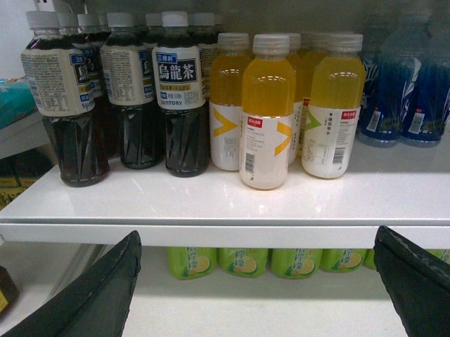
What's the left-right, up-down, front-back correction to get the jaws on the cap near (38, 19)? Use a full sentence. In gripper coordinates, the offset from the fingertips to the cap near (38, 19) is 22.2 centimeters to the left, 6.5 centimeters up and 26.7 centimeters forward.
